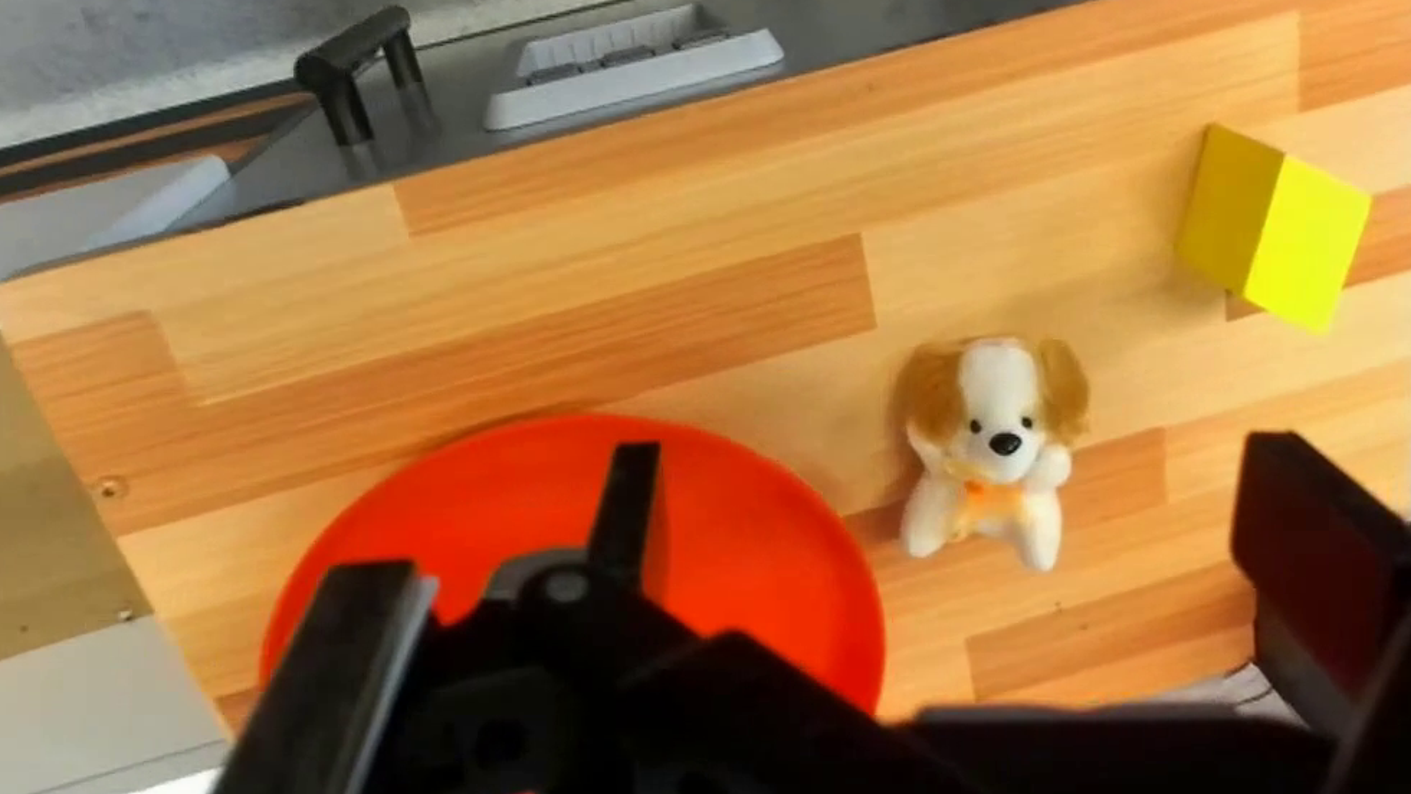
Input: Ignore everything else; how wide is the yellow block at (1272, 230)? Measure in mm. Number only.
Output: 46
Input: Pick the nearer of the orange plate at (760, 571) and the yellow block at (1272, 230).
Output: yellow block
